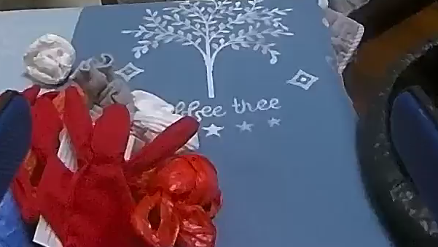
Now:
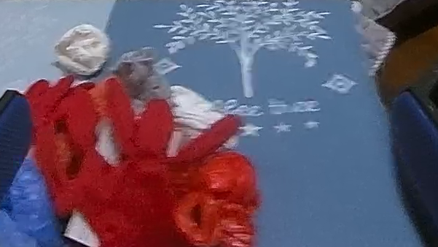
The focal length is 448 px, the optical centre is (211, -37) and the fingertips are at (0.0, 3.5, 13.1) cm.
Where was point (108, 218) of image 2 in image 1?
[70, 223]
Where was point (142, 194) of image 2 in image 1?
[101, 198]
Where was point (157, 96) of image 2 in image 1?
[116, 102]
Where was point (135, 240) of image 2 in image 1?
[96, 243]
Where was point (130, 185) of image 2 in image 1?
[88, 190]
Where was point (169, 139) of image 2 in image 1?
[126, 144]
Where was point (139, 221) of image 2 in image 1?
[99, 224]
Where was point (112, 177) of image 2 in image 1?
[72, 183]
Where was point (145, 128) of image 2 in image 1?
[99, 134]
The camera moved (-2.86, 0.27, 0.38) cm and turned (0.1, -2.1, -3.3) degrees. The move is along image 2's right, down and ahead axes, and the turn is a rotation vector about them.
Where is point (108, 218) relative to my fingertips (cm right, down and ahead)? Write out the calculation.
Same point in image 1: (70, 223)
Lens distortion: too large to triangulate
Estimated depth ≈ 25.6 cm
Right of the camera ≈ -6.9 cm
Down from the camera ≈ 16.9 cm
Offset = (right, down, depth) - fingertips = (-6.9, 16.9, 25.6) - (0.0, 3.5, 13.1) = (-6.9, 13.4, 12.5) cm
Would the fingertips close on that exact spot? no
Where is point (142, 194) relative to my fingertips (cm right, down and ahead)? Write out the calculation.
Same point in image 1: (101, 198)
Lens distortion: too large to triangulate
Estimated depth ≈ 26.4 cm
Right of the camera ≈ -4.6 cm
Down from the camera ≈ 15.1 cm
Offset = (right, down, depth) - fingertips = (-4.6, 15.1, 26.4) - (0.0, 3.5, 13.1) = (-4.6, 11.6, 13.3) cm
Would the fingertips close on that exact spot? no
